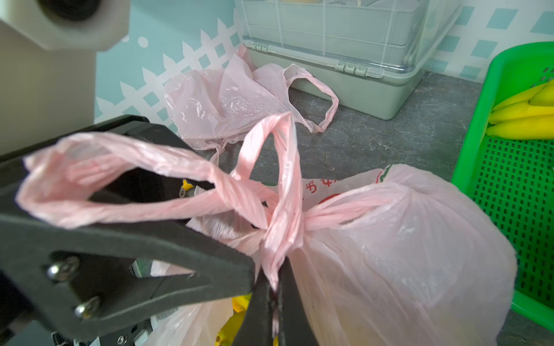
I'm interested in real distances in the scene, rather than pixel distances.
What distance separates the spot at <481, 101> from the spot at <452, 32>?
Roughly 256 mm.
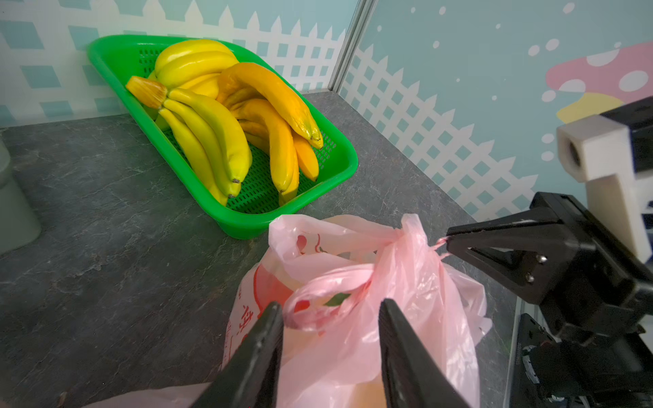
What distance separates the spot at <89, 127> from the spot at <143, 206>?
Roughly 161 mm.
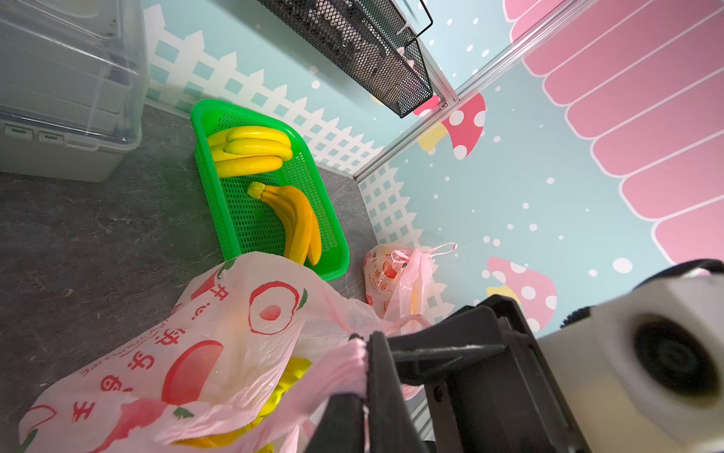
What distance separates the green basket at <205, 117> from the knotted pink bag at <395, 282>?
Roughly 527 mm.
